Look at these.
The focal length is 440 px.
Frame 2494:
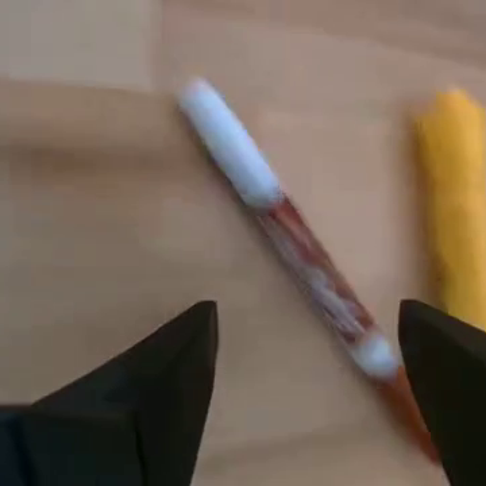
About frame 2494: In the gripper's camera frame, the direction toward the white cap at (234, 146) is up.
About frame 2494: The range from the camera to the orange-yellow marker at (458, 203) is 5.0 inches.
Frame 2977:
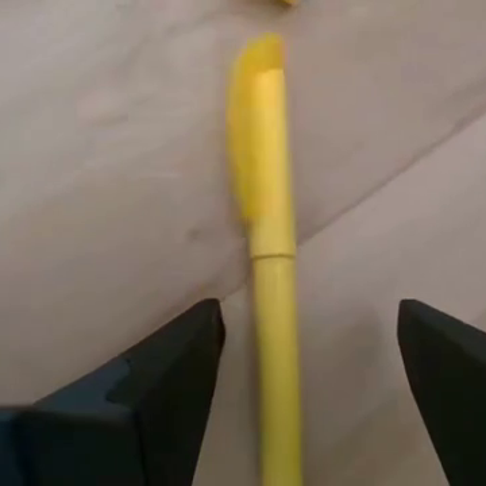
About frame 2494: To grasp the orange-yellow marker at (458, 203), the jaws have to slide right.
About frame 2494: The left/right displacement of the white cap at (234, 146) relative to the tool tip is 0.8 inches left.
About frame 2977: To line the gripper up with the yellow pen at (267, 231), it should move 0.4 inches left and 0.9 inches up.
